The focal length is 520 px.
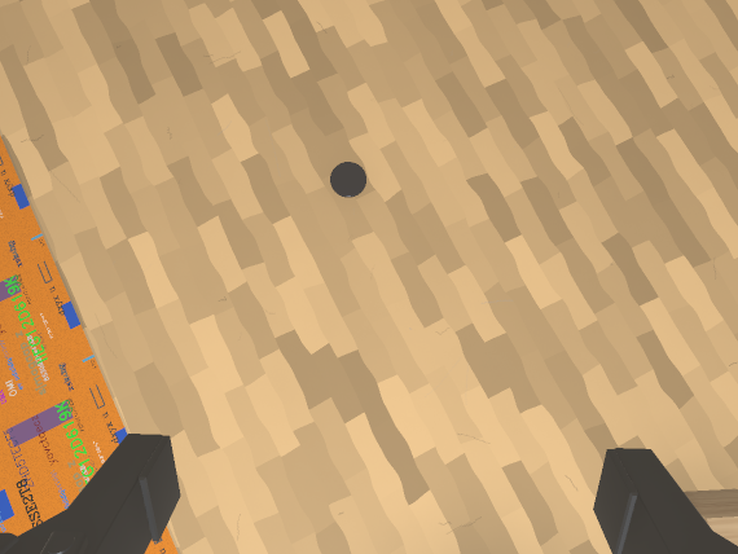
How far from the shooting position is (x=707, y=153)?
271 millimetres

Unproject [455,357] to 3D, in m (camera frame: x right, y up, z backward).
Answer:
(0.042, -0.039, -0.254)

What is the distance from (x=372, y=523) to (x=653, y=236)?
19.7cm

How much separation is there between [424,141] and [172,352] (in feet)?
0.537

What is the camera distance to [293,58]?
0.911 ft

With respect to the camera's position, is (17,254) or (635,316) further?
(17,254)

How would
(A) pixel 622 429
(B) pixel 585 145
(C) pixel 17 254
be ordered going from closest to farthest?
(A) pixel 622 429
(B) pixel 585 145
(C) pixel 17 254

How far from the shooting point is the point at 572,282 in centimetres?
26.0

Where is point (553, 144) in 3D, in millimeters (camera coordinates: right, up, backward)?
(96, 69, -271)

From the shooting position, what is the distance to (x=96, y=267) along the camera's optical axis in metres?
0.259

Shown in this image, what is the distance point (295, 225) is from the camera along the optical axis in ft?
0.864

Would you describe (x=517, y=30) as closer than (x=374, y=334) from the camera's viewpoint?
No

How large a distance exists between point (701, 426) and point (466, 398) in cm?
11.3

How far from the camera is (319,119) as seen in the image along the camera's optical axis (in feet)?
0.894

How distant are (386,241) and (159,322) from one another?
117mm

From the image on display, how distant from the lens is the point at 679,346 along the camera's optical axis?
25.5 centimetres

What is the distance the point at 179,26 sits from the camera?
28.0 cm
